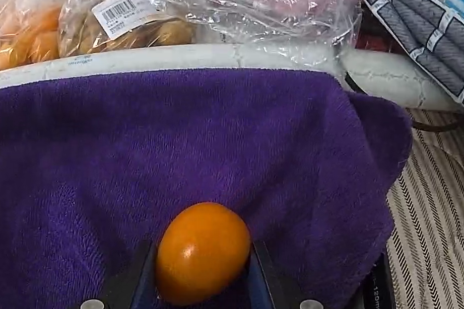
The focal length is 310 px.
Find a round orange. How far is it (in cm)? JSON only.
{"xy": [205, 246], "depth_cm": 10.3}
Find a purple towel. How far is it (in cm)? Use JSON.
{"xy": [54, 178], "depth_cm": 15.6}
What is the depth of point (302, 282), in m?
0.112
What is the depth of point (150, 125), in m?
0.162
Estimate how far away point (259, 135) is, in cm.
14.8
